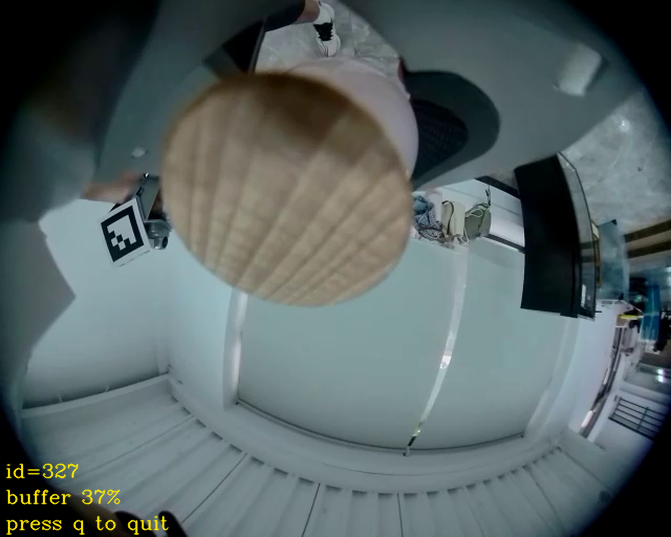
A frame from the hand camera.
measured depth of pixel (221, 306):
108.4 centimetres
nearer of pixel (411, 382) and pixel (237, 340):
pixel (411, 382)
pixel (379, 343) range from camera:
109.8 centimetres
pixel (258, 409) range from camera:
116.3 centimetres
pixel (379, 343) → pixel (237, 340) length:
121.2 centimetres
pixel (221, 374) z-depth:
104.8 centimetres
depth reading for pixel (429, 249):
112.8 centimetres
